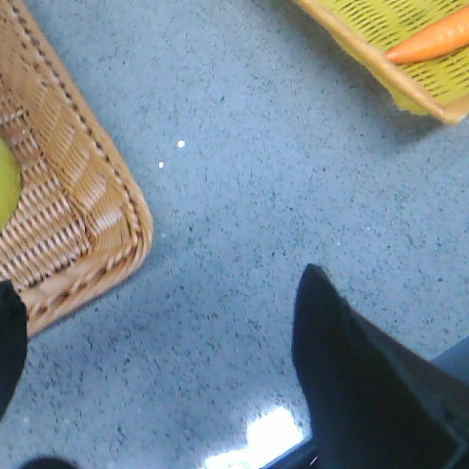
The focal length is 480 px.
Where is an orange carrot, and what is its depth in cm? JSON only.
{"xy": [459, 29], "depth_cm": 35.7}
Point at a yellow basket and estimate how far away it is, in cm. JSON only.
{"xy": [442, 87], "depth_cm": 36.6}
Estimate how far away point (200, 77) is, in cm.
40.2
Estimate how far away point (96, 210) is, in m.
0.328
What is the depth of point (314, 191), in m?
0.361
